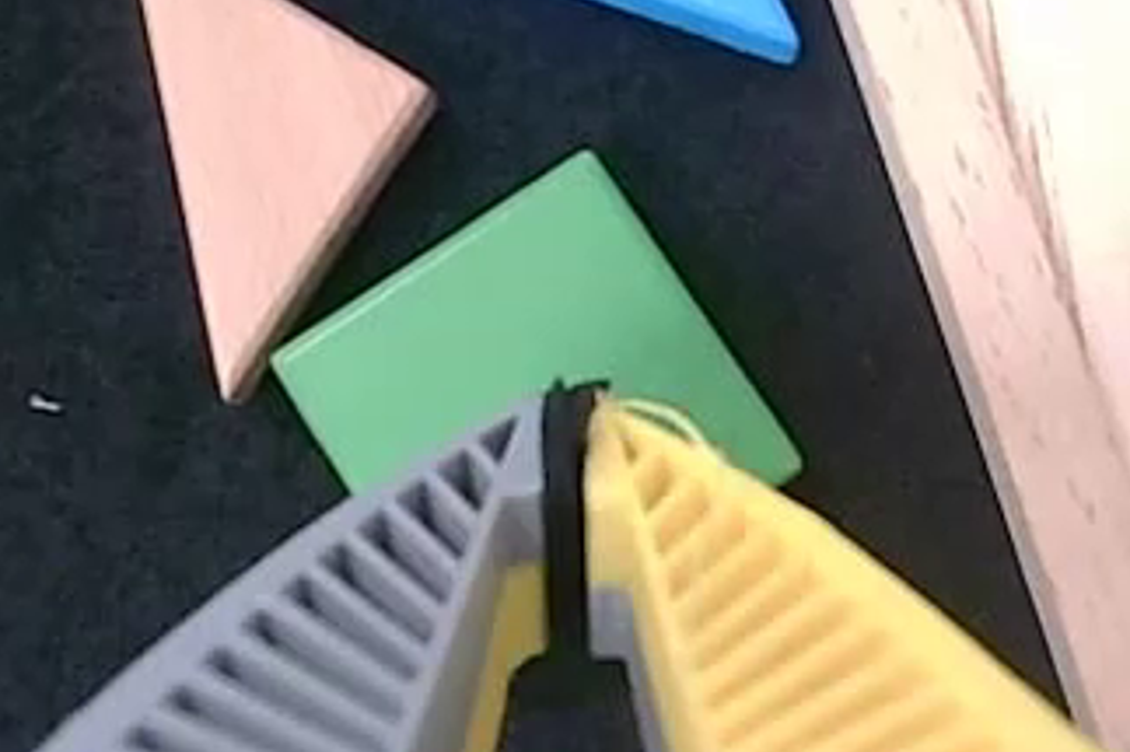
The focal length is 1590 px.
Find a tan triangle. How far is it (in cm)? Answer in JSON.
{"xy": [288, 120], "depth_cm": 14.7}
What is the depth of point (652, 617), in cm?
10.7
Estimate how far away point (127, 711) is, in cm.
9.1
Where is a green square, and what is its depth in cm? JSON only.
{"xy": [544, 295], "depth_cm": 14.4}
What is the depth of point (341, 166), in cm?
14.7
